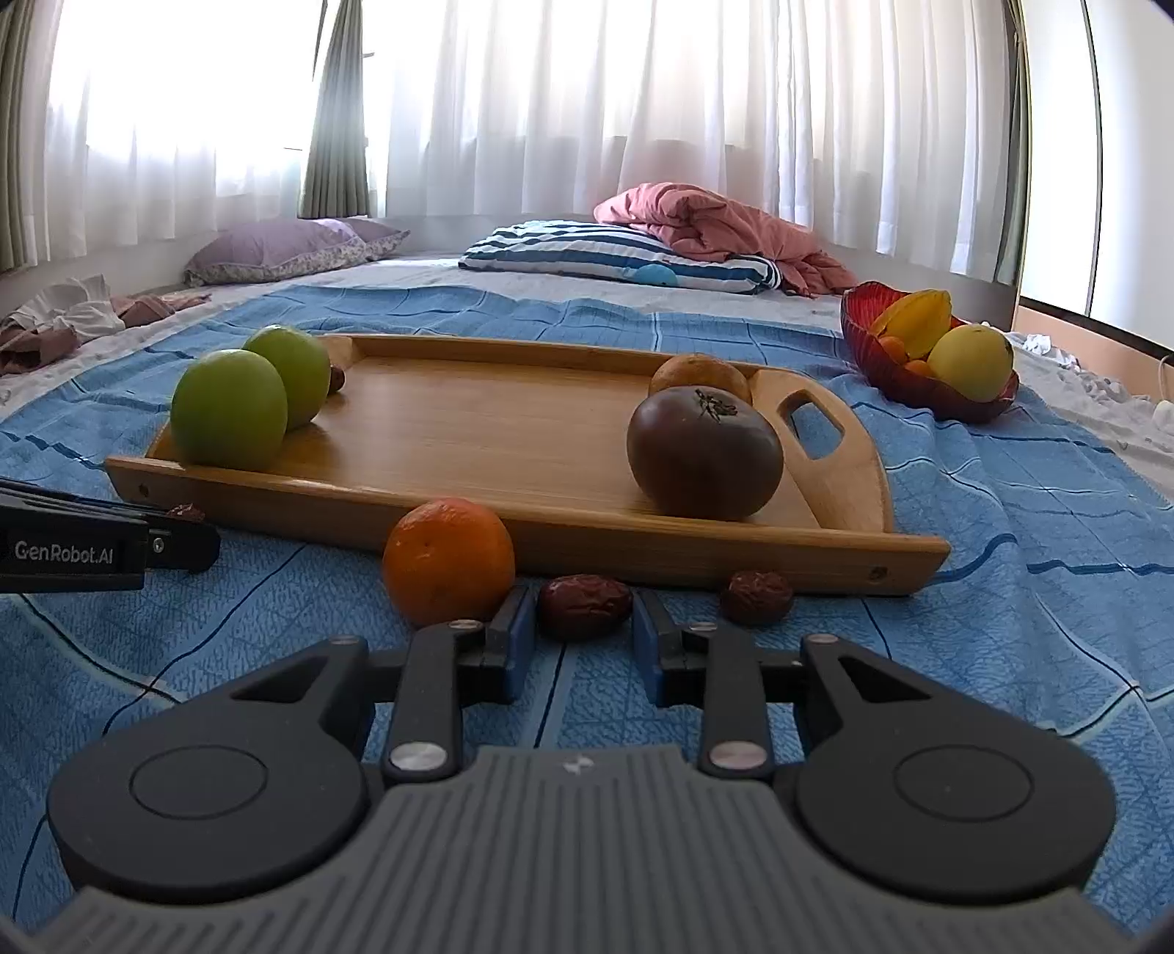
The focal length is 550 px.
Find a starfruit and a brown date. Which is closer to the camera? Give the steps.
Starfruit: at (919, 319), depth ≈ 46.6 cm
Brown date: at (580, 607), depth ≈ 14.8 cm
Depths: 14.8 < 46.6
Closer to the camera: brown date
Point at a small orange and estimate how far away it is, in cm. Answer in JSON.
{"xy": [450, 551], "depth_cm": 15.3}
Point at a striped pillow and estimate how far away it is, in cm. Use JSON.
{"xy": [585, 249], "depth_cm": 111.5}
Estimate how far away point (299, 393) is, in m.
0.26
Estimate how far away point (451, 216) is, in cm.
164.4
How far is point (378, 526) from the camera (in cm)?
18.8
